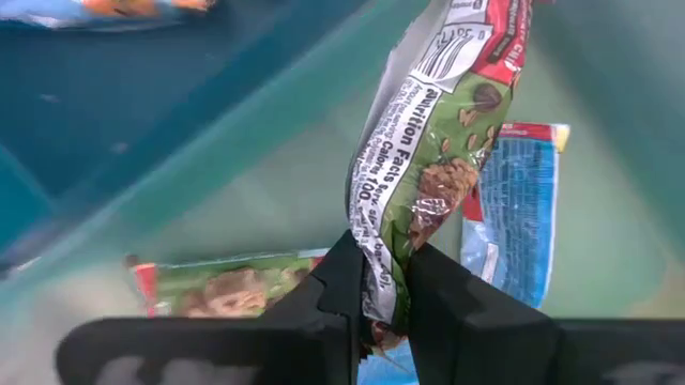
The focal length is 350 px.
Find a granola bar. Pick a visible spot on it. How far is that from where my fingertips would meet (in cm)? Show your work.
Where the fingertips would meet: pixel (379, 251), depth ~ 10.9 cm
Granola bar: pixel (428, 159), depth ~ 8.2 cm
Ahead = object depth - fingertip depth = 8.2 - 10.9 = -2.7 cm
Right of the fingertips ~ 0.9 cm
Down from the fingertips ~ -2.6 cm
Total distance = sqrt(ahead**2 + right**2 + down**2) = sqrt((-2.7)**2 + 0.9**2 + (-2.6)**2) = 3.9 cm
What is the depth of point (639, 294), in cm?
16.3
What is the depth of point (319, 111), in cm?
15.8
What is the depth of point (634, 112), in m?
0.148
